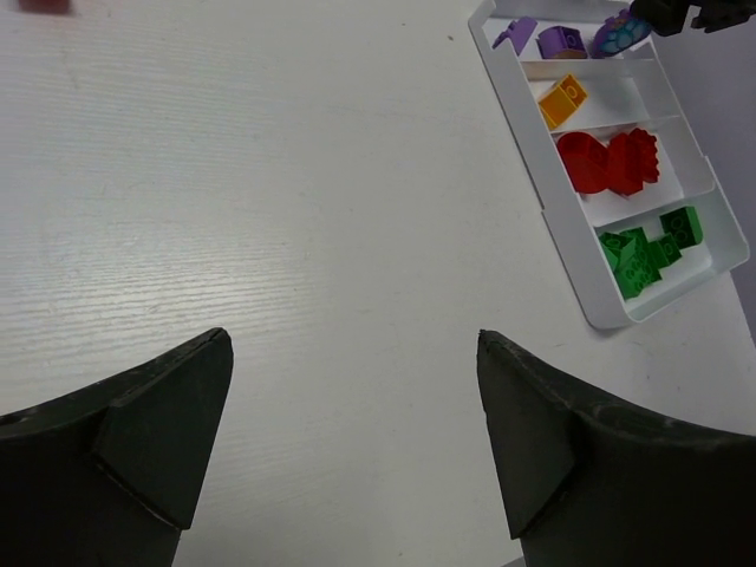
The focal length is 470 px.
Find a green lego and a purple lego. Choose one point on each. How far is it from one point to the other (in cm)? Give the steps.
Green lego: pixel (680, 223), depth: about 53.7 cm
Purple lego: pixel (560, 41), depth: about 51.9 cm
Offset in the image plane: about 25.2 cm
Depth offset = 53.7 - 51.9 = 1.8 cm
Total distance = sqrt(offset in the image plane^2 + depth offset^2) = sqrt(25.2^2 + 1.8^2) = 25.3 cm
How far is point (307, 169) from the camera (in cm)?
36.1
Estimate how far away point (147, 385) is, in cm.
9.6
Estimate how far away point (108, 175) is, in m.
0.296
